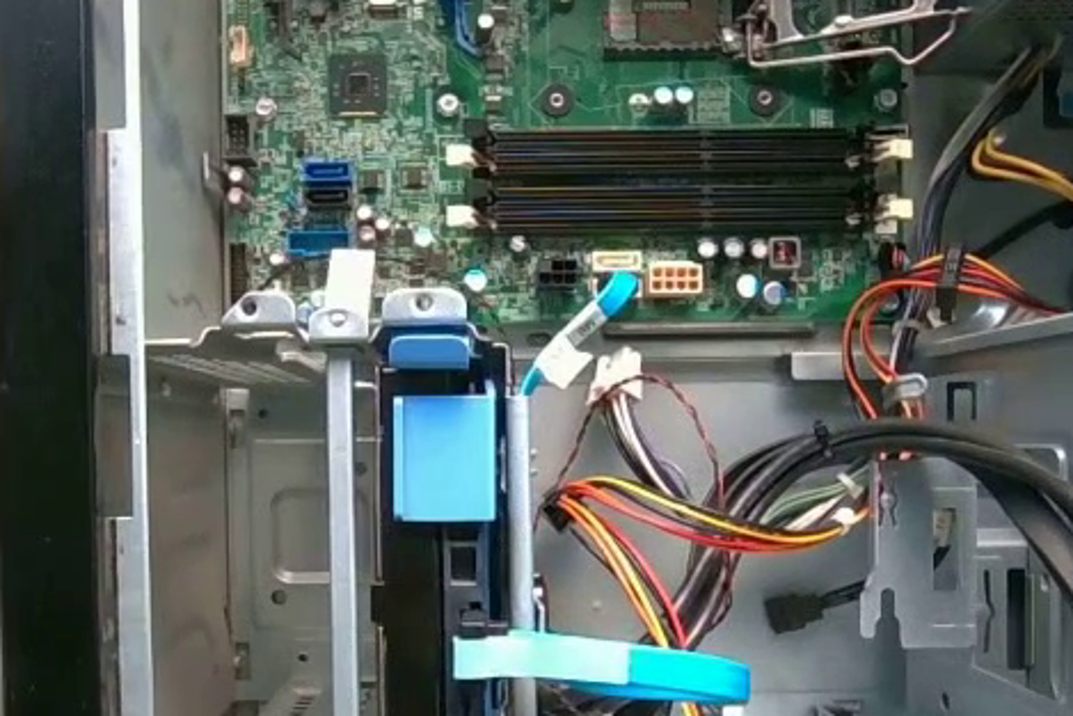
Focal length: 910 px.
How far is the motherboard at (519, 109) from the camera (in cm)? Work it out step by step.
Physical size ≈ 24.4 cm
Edge pixels: (225, 109), (897, 109)
Size in pixels = 897 − 225 = 672 px
Depth = focal length × physical size ÷ size in pixels = 910 × 24.4 ÷ 672 = 33.0 cm
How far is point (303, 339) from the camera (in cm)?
19.2
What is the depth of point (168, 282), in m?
0.276
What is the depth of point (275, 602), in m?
0.345
